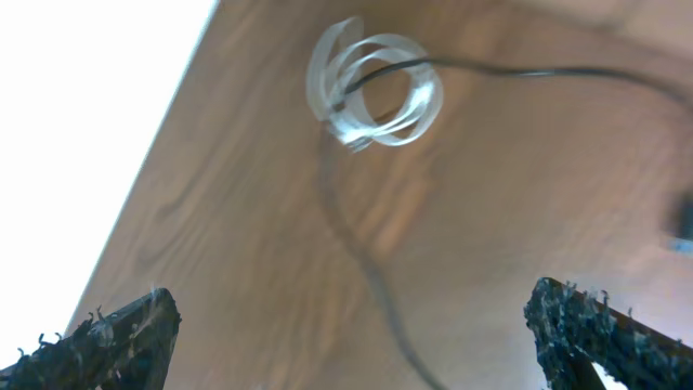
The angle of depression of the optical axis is 68 deg.
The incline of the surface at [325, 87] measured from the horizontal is 1 deg.
